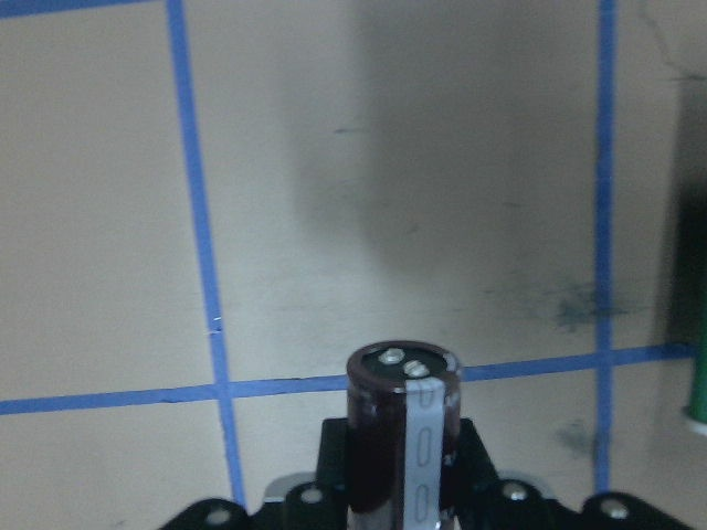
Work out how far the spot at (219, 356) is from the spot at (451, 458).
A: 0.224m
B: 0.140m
A
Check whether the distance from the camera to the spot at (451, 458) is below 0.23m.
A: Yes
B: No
A
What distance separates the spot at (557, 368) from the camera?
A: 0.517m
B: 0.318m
B
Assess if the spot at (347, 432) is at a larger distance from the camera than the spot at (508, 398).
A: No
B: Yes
A
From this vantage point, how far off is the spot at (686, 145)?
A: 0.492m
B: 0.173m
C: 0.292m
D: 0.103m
C
